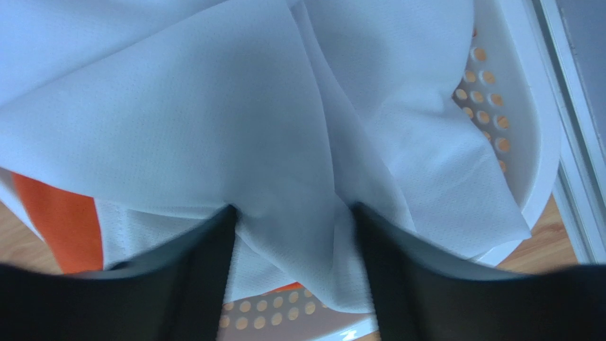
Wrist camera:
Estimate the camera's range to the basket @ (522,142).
141 mm
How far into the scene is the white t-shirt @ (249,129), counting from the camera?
127 mm
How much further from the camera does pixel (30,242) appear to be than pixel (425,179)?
120 mm
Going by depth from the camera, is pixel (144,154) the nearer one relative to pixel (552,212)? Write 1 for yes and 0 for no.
1
